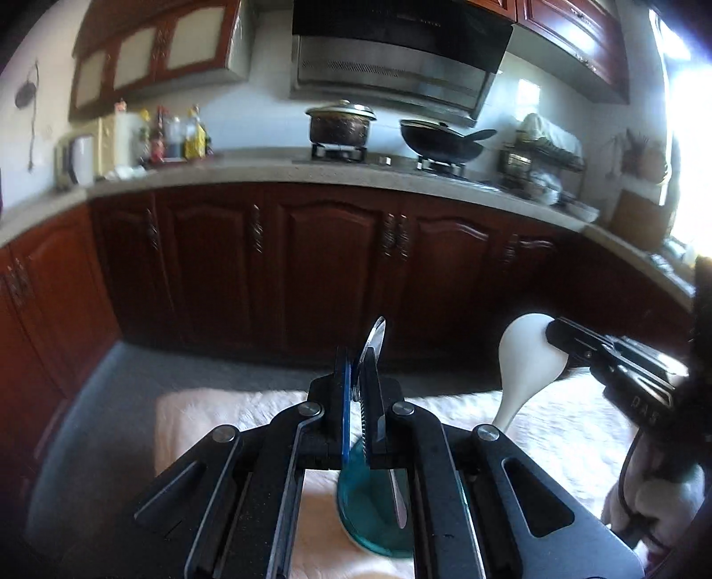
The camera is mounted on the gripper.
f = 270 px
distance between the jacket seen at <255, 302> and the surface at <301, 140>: No jacket visible.
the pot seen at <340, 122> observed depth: 0.784 m.
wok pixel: <440, 140>
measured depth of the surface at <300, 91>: 0.982 m.
